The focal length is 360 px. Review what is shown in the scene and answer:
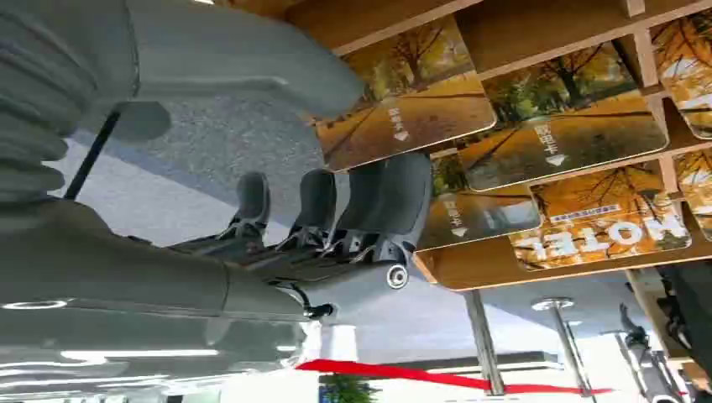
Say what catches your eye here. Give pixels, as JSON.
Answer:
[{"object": "cards", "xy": [563, 138]}, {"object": "box", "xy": [537, 26]}]

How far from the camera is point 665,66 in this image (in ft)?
0.378
